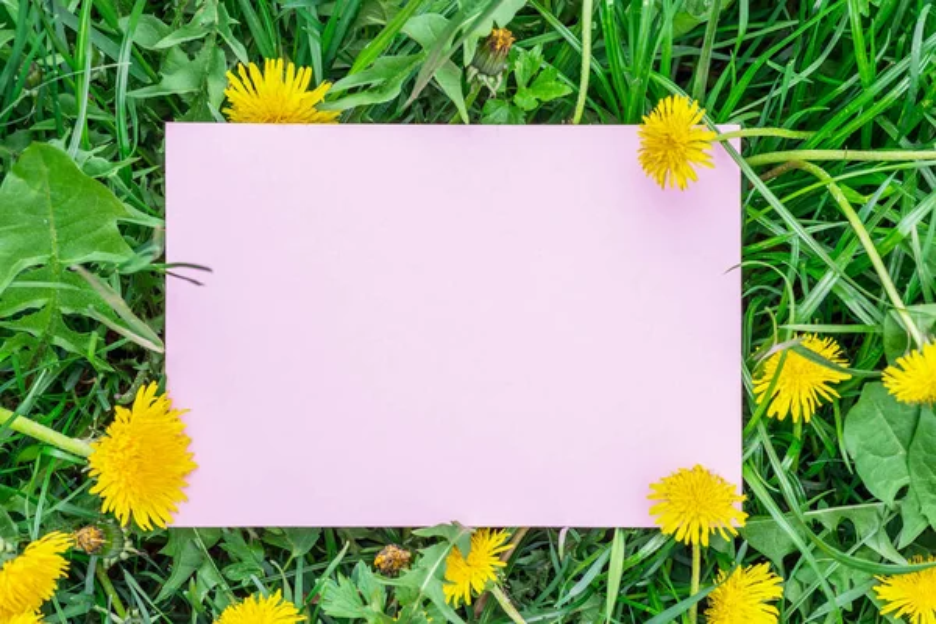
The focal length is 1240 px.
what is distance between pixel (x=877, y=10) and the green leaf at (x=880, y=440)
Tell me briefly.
approx 17 cm
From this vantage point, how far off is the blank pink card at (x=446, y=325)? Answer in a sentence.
I'd say 46 cm.
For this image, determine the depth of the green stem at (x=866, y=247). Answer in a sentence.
The depth is 45 cm.
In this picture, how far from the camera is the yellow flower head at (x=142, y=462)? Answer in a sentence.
I'd say 44 cm.
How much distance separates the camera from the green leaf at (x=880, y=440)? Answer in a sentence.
That's 46 cm.
